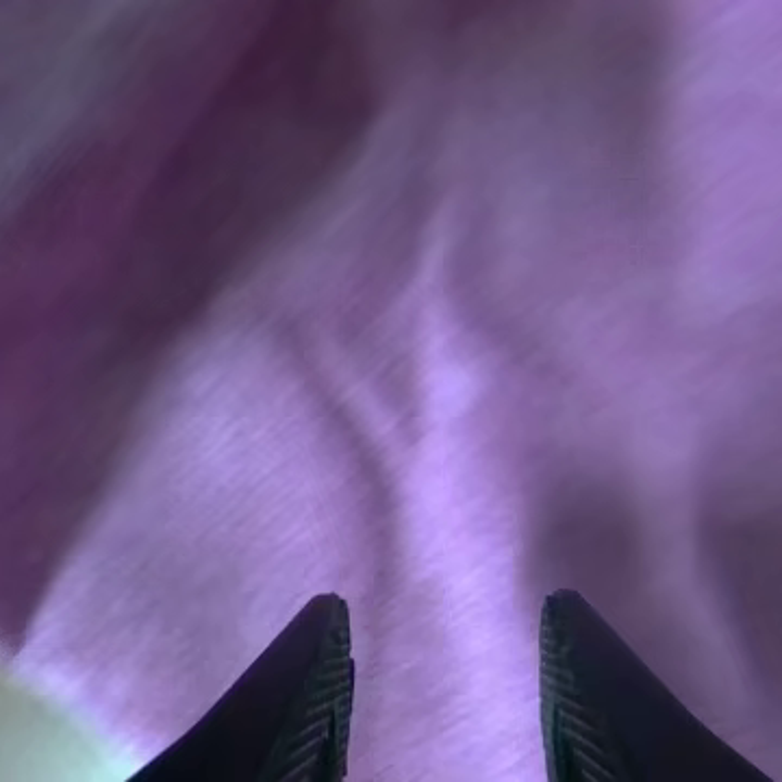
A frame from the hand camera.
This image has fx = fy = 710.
Please report the distance between the fingertips and the cloth near 435,307. In millimeters, please. Return JSON.
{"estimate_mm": 74}
